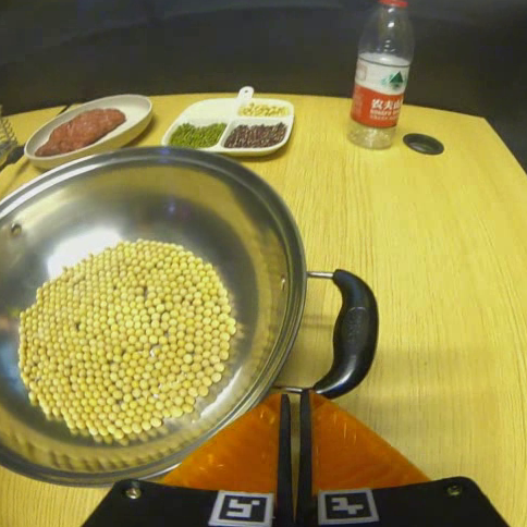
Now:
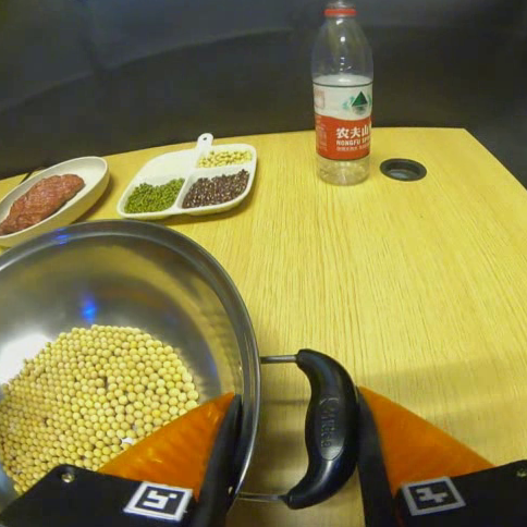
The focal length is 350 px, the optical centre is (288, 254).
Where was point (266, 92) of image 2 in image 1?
[308, 59]
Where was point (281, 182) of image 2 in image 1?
[314, 138]
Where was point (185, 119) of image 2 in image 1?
[228, 73]
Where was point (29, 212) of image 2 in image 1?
[71, 139]
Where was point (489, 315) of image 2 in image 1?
[480, 272]
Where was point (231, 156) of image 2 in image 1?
[270, 109]
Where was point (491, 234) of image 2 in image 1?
[492, 210]
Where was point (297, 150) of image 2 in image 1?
[330, 113]
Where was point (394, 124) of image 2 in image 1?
[423, 104]
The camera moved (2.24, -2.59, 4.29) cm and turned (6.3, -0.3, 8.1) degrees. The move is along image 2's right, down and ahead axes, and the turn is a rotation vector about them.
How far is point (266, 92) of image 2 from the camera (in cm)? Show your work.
In image 1: (308, 59)
Lens distortion: too large to triangulate
Depth ≈ 45.1 cm
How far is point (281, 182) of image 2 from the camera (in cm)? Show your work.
In image 1: (314, 138)
Lens distortion: too large to triangulate
Depth ≈ 38.5 cm
